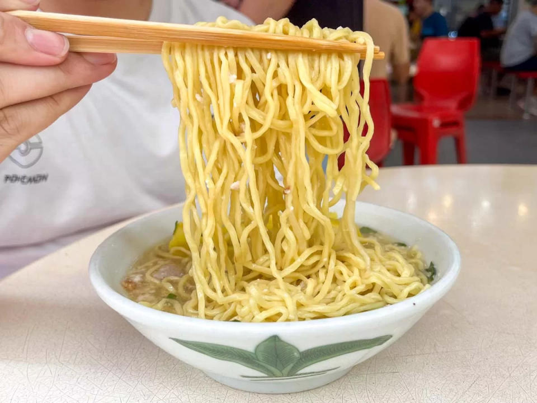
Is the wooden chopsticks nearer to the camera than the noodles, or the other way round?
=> The wooden chopsticks
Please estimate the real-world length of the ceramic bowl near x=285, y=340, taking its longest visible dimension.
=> Approximately 15.8 cm
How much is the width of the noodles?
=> Approximately 10.6 cm
